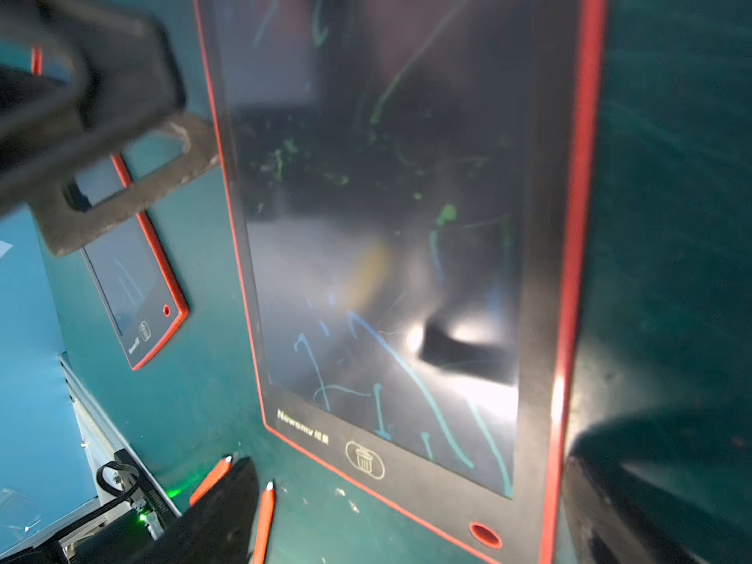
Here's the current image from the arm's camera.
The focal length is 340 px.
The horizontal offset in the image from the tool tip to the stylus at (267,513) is 8.9 centimeters to the left.
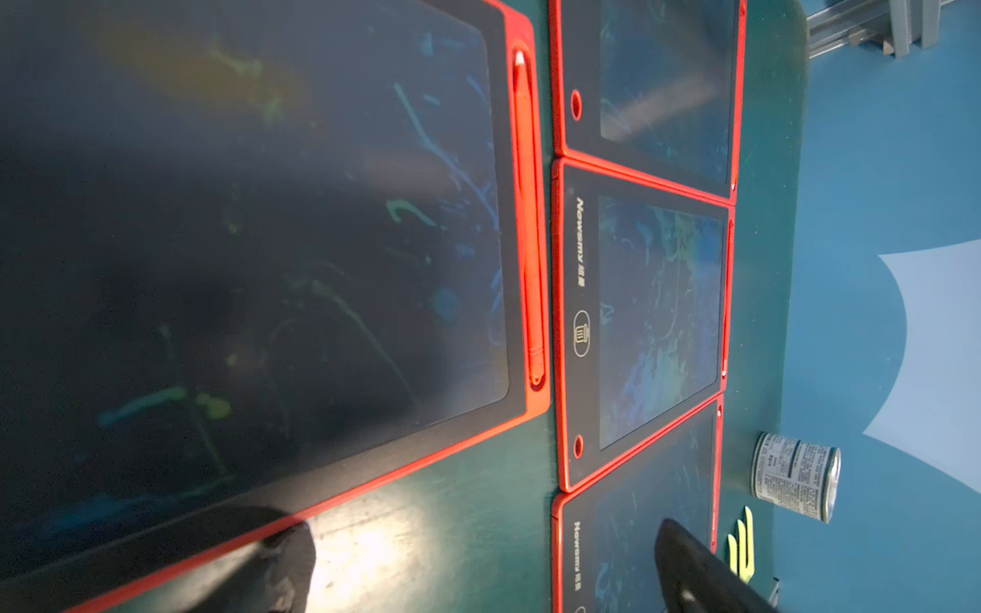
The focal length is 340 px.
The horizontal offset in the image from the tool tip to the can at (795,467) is 32.2 centimeters to the right.
